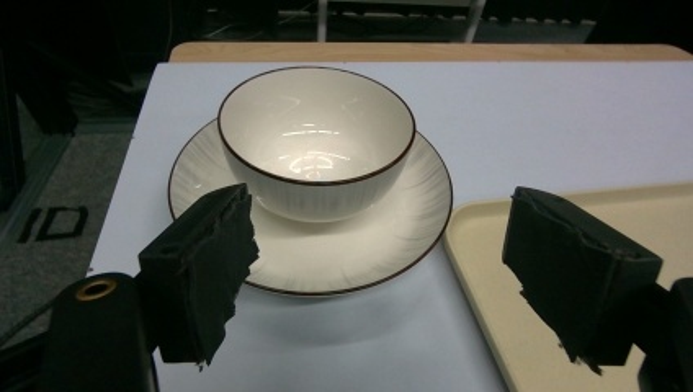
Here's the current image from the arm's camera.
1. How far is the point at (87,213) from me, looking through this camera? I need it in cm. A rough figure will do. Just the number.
101
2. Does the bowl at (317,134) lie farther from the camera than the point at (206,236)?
yes
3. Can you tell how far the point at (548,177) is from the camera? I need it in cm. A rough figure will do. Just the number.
30
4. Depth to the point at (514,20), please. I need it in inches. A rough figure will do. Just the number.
87
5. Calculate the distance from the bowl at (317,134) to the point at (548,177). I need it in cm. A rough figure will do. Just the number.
20
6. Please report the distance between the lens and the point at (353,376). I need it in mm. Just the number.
180
